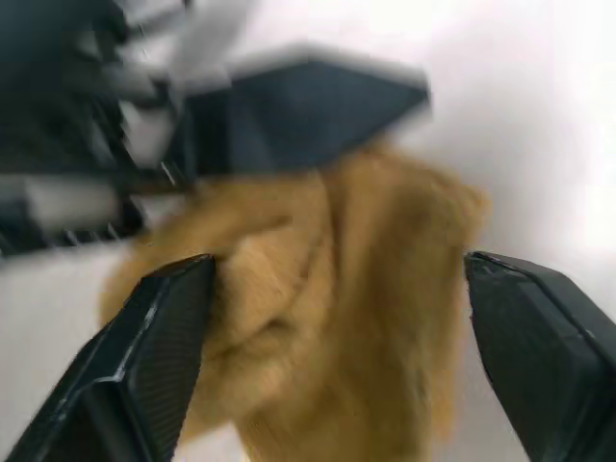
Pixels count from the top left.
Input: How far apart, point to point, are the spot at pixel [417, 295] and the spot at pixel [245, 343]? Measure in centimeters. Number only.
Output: 4.6
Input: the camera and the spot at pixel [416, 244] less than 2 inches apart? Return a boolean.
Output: false
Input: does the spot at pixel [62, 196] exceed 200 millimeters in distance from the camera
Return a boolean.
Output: false
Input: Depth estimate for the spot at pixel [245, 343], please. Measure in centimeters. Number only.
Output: 9.4
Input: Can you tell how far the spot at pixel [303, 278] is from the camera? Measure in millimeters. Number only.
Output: 99
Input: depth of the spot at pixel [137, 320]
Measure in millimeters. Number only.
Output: 65
